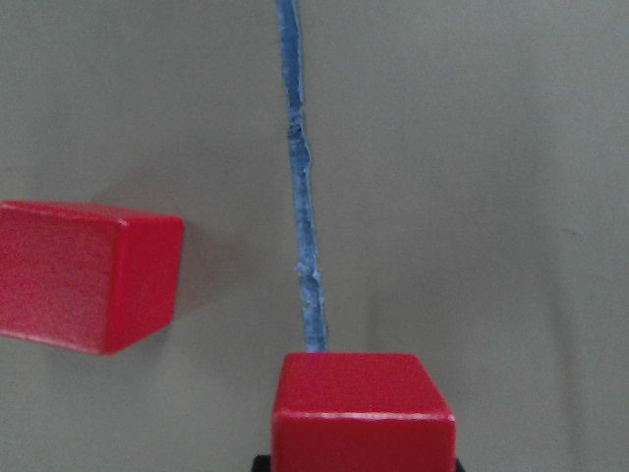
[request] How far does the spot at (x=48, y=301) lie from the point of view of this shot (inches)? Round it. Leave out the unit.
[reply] 6
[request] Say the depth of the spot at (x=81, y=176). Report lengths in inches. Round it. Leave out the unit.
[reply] 8
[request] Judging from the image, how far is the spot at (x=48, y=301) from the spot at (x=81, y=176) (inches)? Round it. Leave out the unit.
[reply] 3
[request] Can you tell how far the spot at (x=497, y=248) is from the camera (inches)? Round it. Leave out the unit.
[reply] 7
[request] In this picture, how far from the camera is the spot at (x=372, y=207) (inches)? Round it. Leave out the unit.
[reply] 8
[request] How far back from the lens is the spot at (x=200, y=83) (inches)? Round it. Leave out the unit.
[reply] 8
